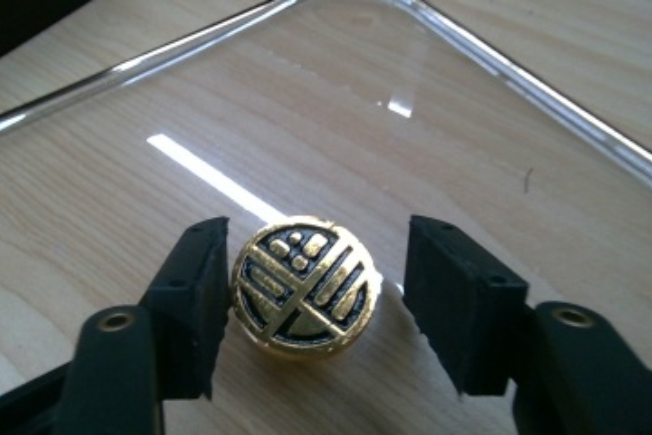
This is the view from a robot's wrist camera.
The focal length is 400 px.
<question>Find the true width of the gold knob. Tell me briefly.</question>
<answer>3.0cm</answer>
<question>Camera distance of the gold knob? Tell me briefly.</question>
<answer>It's roughly 8.7cm from the lens.</answer>
